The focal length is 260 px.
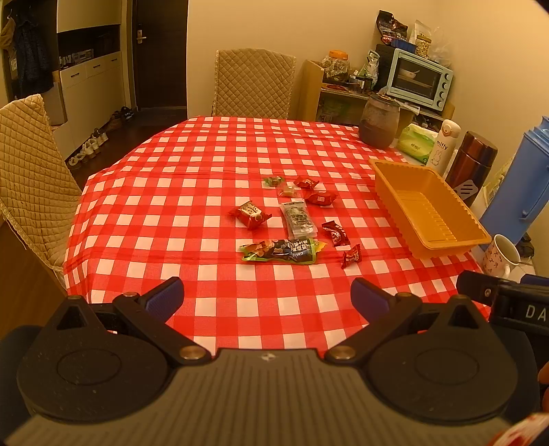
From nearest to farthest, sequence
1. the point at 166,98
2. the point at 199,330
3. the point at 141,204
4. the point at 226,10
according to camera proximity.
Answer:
1. the point at 199,330
2. the point at 141,204
3. the point at 226,10
4. the point at 166,98

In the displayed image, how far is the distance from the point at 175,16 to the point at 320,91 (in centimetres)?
238.6

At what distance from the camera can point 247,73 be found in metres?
1.210

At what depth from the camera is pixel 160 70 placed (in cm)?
258.9

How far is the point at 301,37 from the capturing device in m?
1.254

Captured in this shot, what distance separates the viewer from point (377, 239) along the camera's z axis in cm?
44.0

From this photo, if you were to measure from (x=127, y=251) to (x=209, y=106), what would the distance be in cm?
139.5

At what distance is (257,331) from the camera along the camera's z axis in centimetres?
29.7

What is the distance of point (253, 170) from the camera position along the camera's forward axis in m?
0.568

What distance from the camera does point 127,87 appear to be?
257.6 cm

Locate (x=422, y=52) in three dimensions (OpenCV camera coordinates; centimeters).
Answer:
(89.2, -94.0, 103.9)

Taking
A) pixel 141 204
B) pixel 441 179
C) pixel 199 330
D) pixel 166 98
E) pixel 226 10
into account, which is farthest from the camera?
pixel 166 98

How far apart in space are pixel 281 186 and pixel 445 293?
38.6cm

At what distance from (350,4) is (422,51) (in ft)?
1.717

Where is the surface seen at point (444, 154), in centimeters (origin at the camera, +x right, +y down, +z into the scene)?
(52.7, -18.3, 61.1)

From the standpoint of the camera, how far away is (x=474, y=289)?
12.8 centimetres

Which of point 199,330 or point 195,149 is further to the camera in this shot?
point 195,149

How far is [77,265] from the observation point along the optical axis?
1.174 ft

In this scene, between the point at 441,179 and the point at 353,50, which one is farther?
the point at 353,50

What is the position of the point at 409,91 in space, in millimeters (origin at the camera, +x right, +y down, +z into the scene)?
(832, -732, 1201)

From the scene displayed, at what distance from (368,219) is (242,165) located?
302 mm

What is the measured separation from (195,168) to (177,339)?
525 millimetres

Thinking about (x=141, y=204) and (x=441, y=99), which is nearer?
(x=141, y=204)
